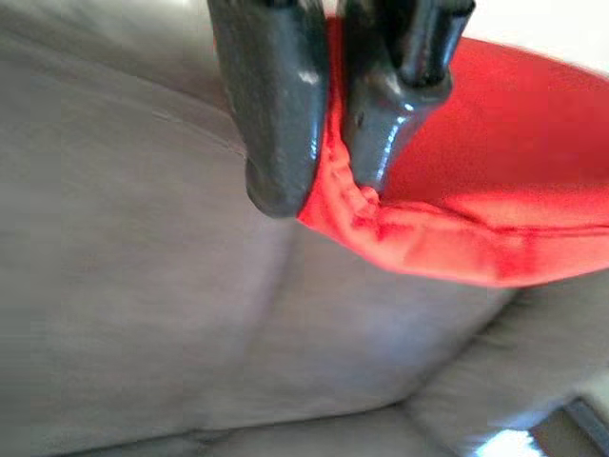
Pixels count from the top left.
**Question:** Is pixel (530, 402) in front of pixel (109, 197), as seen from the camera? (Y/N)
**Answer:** N

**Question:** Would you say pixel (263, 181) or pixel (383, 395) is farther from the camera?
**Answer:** pixel (383, 395)

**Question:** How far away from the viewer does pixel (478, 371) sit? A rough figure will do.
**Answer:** 79 cm

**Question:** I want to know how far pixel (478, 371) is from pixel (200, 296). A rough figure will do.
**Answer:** 65 cm

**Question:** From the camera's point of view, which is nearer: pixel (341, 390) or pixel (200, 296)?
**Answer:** pixel (200, 296)

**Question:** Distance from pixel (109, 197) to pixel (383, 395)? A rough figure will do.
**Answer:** 71 cm

